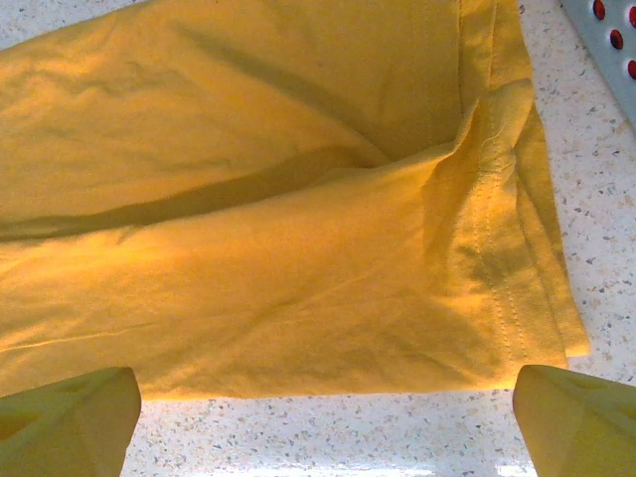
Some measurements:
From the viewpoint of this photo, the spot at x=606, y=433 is 65 millimetres away.
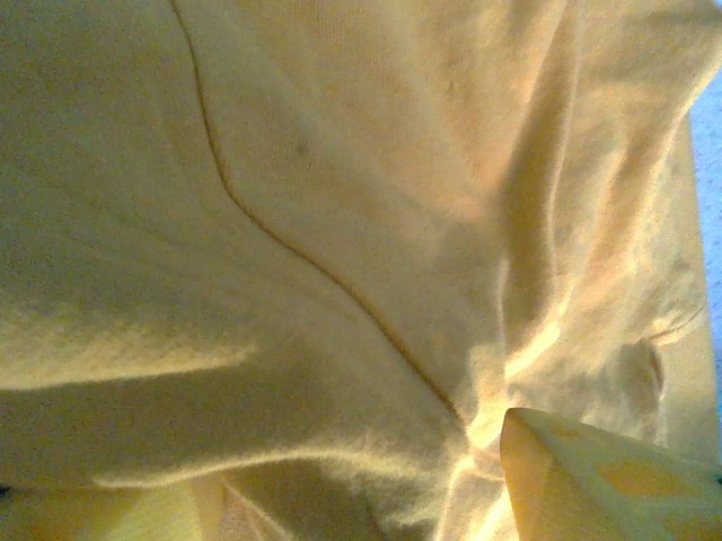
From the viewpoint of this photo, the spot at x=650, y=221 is 180 millimetres away.
